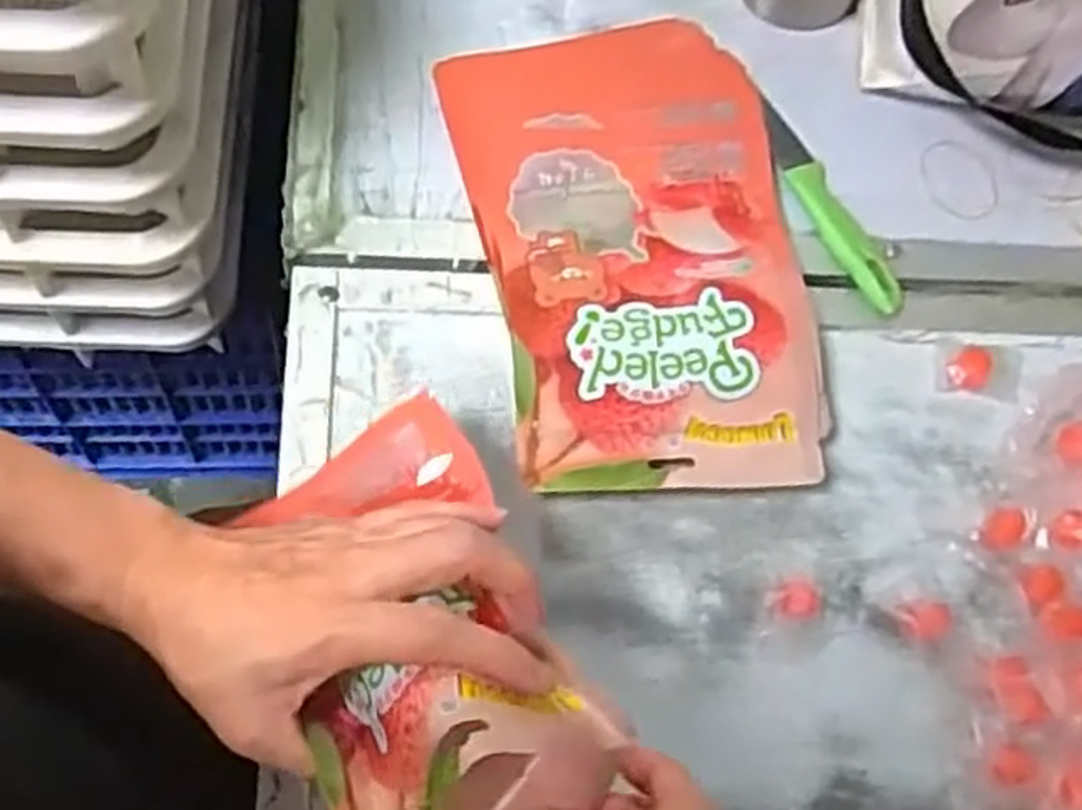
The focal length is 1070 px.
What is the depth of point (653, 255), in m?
0.589
